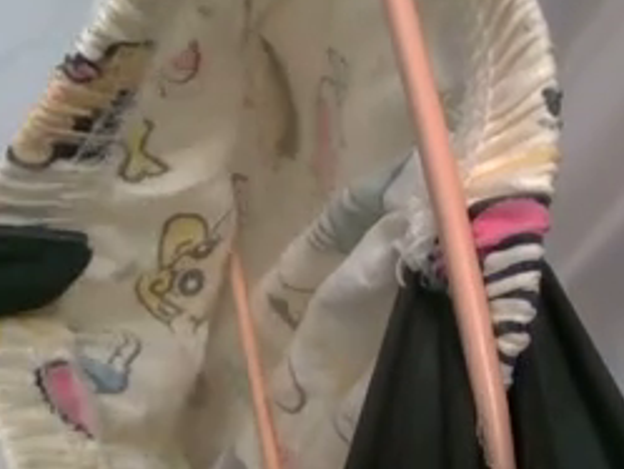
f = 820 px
depth of the point at (605, 309) ... 143cm
depth reading for the point at (610, 257) ... 138cm
dist the point at (605, 309) to the point at (610, 257) ... 11cm
